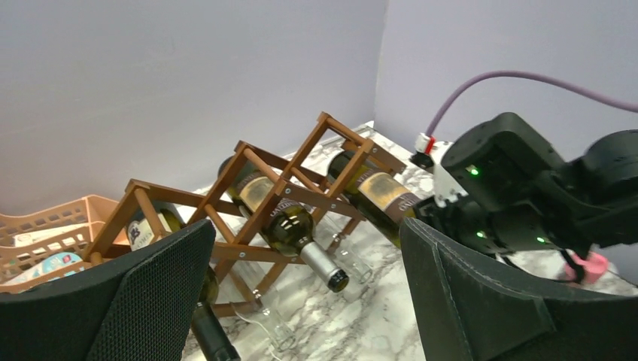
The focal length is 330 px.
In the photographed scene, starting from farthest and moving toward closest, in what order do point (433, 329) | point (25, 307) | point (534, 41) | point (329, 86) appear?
point (329, 86) → point (534, 41) → point (433, 329) → point (25, 307)

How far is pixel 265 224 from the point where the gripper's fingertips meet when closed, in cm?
30.9

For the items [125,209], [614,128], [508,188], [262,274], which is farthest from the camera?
[614,128]

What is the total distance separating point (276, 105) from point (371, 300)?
0.49 metres

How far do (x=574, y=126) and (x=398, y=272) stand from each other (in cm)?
42.0

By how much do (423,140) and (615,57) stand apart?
0.40 m

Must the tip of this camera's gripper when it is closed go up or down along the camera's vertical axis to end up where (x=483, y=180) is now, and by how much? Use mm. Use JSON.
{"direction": "up", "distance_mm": 22}

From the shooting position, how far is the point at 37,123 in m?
0.52

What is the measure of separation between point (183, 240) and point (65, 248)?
58.9 cm

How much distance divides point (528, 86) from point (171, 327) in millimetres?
732

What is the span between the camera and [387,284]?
568mm

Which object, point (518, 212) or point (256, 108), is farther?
point (256, 108)

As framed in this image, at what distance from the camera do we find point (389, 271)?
1.939 ft

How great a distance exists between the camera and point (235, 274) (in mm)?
502

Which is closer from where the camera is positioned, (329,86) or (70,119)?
(70,119)

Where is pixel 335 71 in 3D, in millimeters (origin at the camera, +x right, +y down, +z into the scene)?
(35, -289, 834)

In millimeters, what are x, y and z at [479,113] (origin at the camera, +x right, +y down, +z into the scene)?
(357, -160, 735)

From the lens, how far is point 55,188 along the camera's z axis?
580 millimetres

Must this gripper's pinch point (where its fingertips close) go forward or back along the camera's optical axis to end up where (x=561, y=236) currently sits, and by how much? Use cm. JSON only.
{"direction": "forward", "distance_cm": 11.0}

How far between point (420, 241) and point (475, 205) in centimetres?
24.3

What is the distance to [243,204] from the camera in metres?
0.50

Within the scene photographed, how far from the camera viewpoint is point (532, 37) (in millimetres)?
593

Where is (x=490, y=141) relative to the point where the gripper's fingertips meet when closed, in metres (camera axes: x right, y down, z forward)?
(0.138, -0.052, 0.104)

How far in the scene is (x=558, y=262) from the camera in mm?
607

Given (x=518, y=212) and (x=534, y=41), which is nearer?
(x=518, y=212)

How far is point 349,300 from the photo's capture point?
1.788ft

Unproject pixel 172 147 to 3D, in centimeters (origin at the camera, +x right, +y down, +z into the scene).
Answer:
(-31.1, -7.8, 67.4)
